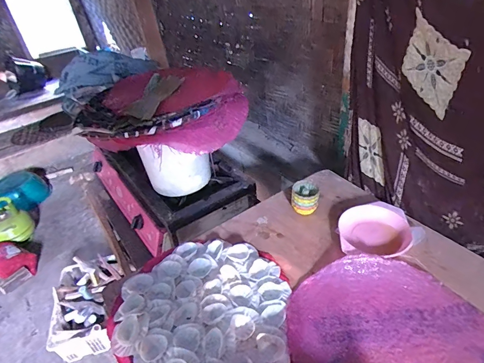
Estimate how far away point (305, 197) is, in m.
0.776
